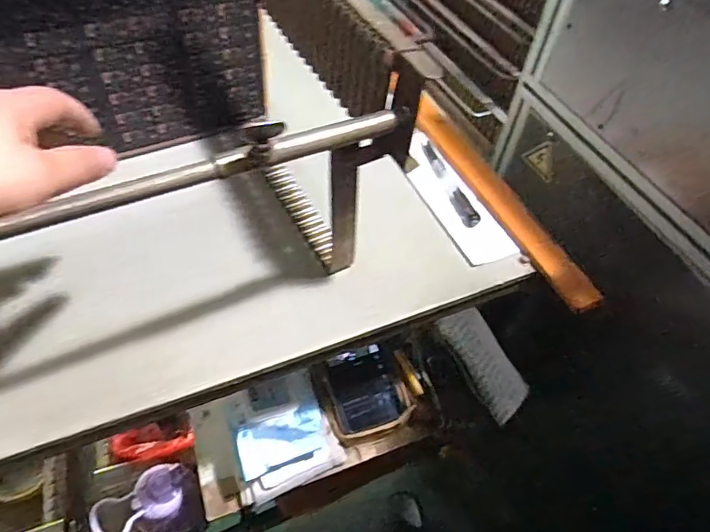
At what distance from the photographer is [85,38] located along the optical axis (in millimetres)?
457

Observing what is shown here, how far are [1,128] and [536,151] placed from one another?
517 mm

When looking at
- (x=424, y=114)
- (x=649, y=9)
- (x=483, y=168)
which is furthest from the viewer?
(x=424, y=114)

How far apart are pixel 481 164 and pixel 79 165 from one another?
42.7 cm

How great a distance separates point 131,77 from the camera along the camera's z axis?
0.50 m

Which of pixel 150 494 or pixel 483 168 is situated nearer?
pixel 483 168

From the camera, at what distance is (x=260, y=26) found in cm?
52.4

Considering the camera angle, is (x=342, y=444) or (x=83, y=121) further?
(x=342, y=444)

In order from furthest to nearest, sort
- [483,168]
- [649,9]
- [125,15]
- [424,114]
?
1. [424,114]
2. [483,168]
3. [125,15]
4. [649,9]

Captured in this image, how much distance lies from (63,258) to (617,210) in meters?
0.54

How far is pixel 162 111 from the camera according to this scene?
542 millimetres

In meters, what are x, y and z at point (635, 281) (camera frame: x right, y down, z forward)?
(0.298, 0.017, 0.519)

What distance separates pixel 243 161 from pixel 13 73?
30.2 centimetres

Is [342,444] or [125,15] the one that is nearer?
[125,15]

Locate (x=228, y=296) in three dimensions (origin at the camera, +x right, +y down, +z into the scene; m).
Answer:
(-0.119, 0.029, 0.482)

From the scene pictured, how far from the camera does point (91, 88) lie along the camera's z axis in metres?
0.49

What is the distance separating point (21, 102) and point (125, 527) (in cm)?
54.1

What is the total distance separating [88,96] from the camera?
49.3 cm

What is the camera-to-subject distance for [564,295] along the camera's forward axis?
1.560 ft

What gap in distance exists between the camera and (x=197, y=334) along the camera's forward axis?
18.53 inches

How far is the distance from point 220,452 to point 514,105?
549 millimetres

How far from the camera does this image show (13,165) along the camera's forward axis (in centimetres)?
26.4

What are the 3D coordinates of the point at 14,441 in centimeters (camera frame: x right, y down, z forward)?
(-25.4, 13.2, 38.6)
